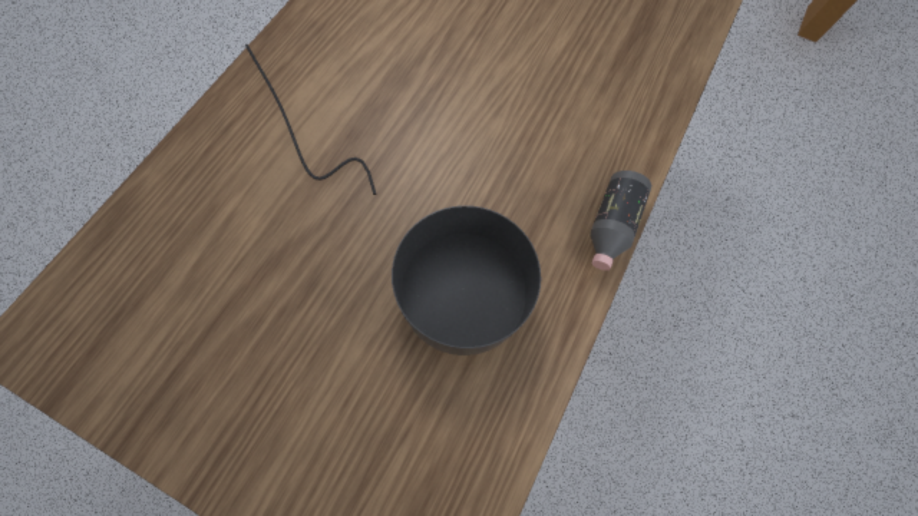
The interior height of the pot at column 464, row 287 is 9 cm.
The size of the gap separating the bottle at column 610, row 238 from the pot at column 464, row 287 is 10 cm.
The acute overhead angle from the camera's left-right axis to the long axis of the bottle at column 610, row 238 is 66 deg.
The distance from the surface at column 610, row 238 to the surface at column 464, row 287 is 24 cm.
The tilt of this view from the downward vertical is 20 deg.
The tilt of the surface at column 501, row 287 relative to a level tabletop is 0 deg.
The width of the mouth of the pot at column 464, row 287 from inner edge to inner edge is 21 cm.
